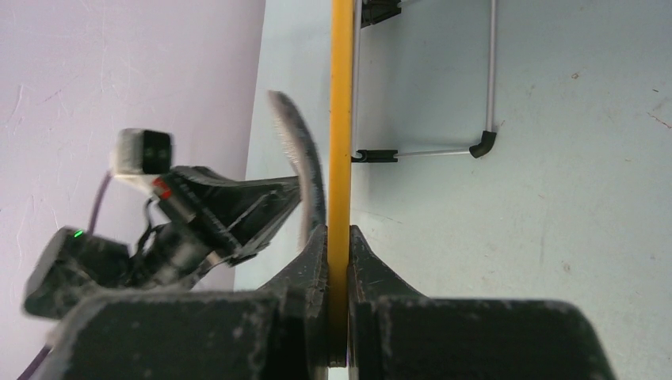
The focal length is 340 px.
| depth at the point at [118, 169] | 293 millimetres |
| depth at the point at [624, 199] | 213 millimetres |
| depth at the point at [604, 286] | 221 millimetres |
| depth at the point at [149, 156] | 306 millimetres |
| depth at the point at [12, 227] | 522 millimetres |
| depth at the point at [399, 266] | 355 millimetres |
| Distance (the point at [118, 169], the point at [604, 286]) | 380 millimetres |
